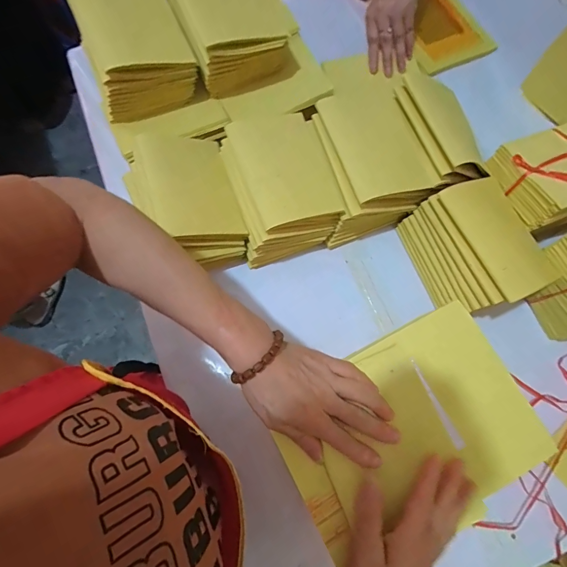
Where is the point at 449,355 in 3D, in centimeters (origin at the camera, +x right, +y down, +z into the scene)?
(16.2, 7.0, 34.8)

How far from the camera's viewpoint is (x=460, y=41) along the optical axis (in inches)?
26.69

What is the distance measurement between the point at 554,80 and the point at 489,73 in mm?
203

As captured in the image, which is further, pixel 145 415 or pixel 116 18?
pixel 116 18

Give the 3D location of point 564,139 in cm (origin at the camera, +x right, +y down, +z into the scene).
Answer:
(37.7, -19.4, 48.0)

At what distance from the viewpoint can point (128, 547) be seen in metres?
0.18

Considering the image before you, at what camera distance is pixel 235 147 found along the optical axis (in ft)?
1.68

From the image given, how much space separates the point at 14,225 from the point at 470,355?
0.38 m

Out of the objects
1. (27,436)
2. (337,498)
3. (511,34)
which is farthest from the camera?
(511,34)

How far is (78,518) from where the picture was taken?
0.16 meters

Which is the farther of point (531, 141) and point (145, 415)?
point (531, 141)

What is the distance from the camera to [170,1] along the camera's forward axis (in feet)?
1.73

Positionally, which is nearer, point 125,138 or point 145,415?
point 145,415

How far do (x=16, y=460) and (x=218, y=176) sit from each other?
0.54 meters

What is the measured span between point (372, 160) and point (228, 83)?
24.2 cm

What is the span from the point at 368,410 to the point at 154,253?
0.23 metres

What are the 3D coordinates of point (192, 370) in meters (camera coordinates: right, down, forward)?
(-0.119, 0.114, 0.466)

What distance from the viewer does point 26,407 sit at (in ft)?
0.58

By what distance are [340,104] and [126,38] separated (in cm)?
34.4

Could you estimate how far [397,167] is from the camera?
0.55 meters

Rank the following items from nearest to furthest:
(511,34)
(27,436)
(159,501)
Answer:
1. (27,436)
2. (159,501)
3. (511,34)

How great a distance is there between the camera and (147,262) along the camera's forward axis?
29.7cm

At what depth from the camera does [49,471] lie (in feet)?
0.53
